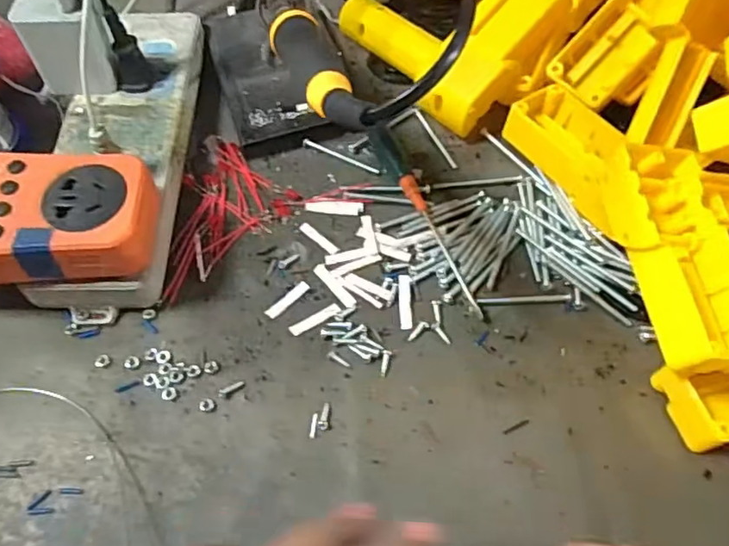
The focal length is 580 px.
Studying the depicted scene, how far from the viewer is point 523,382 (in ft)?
1.034

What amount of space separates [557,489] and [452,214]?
163 mm

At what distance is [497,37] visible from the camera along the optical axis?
37.6 centimetres

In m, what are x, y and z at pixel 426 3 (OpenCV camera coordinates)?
(0.049, -0.214, 0.456)

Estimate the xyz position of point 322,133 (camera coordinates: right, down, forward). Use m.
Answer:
(-0.029, -0.096, 0.393)

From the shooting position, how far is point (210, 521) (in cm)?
27.6

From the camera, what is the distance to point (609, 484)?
0.293 meters

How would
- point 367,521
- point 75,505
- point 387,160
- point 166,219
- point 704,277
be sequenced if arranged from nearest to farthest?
1. point 367,521
2. point 75,505
3. point 704,277
4. point 166,219
5. point 387,160

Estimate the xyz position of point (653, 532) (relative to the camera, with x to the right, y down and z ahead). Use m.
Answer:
(0.133, 0.120, 0.282)

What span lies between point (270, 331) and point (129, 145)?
14.5cm

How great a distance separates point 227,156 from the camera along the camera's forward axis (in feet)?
1.248

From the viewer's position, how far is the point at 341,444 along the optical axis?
0.294 metres

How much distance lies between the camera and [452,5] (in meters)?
0.452

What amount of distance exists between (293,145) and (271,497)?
0.226 m

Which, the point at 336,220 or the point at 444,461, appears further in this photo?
the point at 336,220

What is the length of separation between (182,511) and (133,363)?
3.27 inches

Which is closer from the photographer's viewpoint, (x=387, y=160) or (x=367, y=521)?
(x=367, y=521)

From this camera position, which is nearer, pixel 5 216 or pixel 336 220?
pixel 5 216

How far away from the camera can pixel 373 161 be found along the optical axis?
385 mm

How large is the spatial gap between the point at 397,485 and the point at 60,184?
0.228 meters

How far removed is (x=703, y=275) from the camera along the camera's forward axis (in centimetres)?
30.7

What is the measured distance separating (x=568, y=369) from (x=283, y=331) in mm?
155

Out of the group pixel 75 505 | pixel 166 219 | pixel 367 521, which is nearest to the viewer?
pixel 367 521
